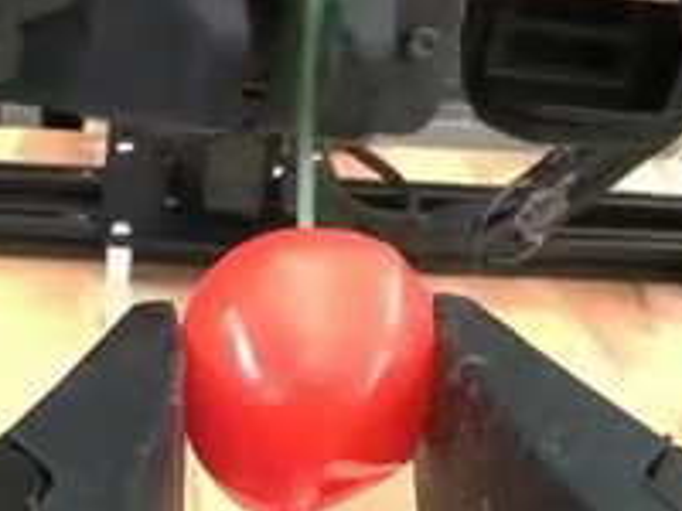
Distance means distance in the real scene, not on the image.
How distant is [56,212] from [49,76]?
1.315 feet

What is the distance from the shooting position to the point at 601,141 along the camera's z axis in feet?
0.681

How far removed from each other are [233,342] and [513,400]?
0.025 metres

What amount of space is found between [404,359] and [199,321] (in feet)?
0.060

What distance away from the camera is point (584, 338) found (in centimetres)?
52.7

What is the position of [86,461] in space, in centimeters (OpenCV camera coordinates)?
(-1.6, 1.3, 7.0)

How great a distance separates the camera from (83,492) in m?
0.066

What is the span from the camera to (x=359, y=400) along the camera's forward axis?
96 mm

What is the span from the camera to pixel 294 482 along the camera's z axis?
0.097 m

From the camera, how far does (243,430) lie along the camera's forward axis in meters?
0.096

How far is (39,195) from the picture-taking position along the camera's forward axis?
55.2 cm

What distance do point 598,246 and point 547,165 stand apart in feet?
0.170

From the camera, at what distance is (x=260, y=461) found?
9.6 cm

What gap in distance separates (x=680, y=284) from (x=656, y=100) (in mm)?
400

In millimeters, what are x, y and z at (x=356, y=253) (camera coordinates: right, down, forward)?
(1, 0, 103)

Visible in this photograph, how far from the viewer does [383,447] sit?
3.85 inches

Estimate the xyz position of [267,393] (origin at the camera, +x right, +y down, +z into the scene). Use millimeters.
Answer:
(-7, 12, 95)
